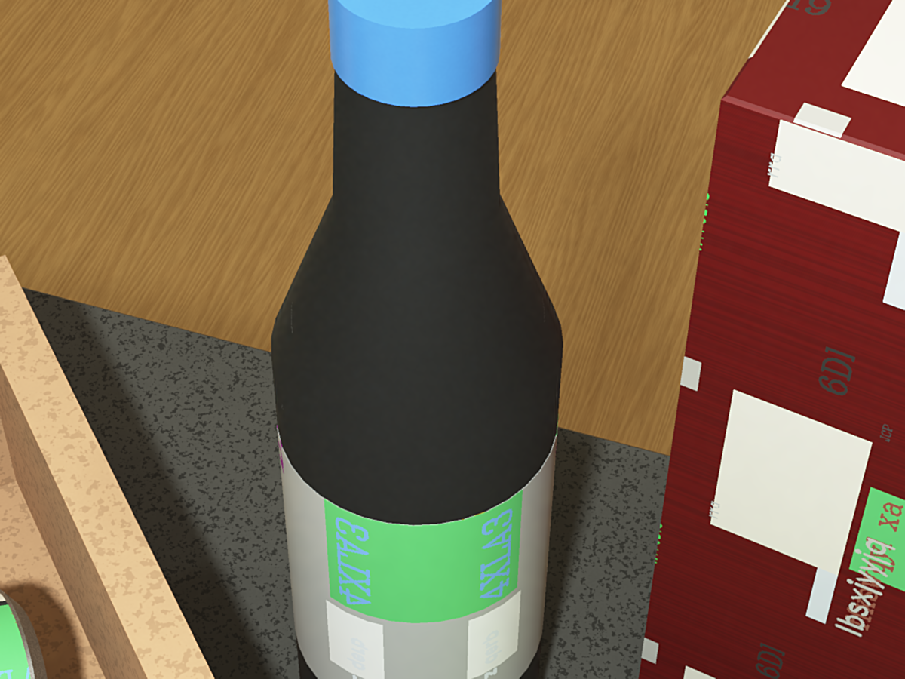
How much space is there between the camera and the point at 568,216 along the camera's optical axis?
1964 millimetres

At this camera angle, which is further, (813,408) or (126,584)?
(126,584)

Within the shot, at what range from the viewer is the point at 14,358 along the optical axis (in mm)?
487

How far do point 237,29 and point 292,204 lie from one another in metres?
0.283

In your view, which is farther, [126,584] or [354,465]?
[126,584]

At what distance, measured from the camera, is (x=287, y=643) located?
1.707 feet

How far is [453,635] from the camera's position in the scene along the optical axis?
0.435 meters

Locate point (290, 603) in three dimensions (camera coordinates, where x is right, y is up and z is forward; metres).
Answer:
(-0.043, -0.071, 0.529)

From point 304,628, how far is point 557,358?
101 millimetres

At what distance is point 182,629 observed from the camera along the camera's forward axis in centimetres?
43.4

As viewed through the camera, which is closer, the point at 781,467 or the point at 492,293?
the point at 492,293

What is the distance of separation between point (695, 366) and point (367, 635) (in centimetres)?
9.3

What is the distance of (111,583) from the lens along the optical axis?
0.442 m

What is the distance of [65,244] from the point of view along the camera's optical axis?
6.336 feet

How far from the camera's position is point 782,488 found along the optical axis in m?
0.434

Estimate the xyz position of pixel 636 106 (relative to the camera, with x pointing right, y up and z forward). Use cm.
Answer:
(19.2, 24.4, 207.6)

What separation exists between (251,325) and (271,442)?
4.275ft
